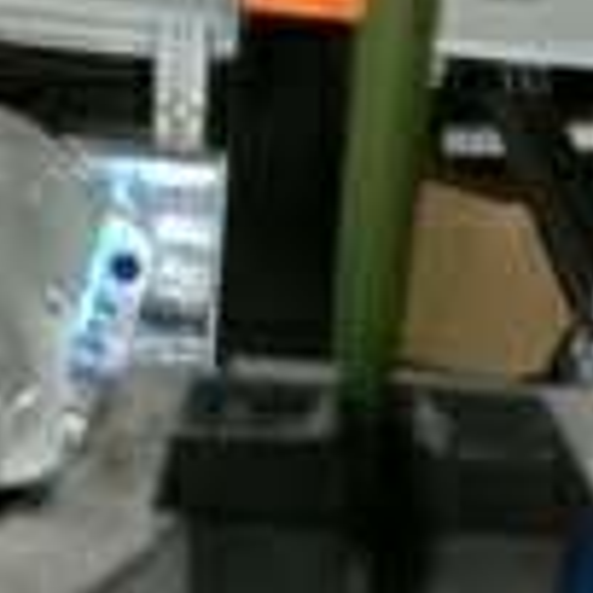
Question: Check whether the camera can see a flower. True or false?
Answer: false

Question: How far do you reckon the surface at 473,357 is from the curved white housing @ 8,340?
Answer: 0.971m

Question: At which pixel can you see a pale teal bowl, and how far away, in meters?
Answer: can't see any pale teal bowl

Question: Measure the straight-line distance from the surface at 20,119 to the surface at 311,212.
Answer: 0.526m

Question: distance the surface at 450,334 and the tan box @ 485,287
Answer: 0.084m

